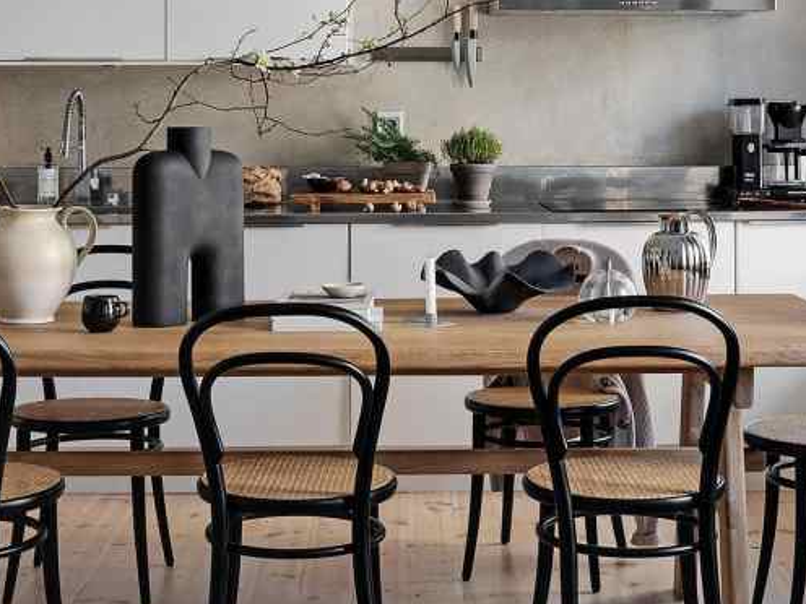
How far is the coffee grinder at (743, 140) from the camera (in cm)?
572.3
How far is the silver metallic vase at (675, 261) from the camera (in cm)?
360.5
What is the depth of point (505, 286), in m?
3.664
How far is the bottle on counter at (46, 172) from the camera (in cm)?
564.1
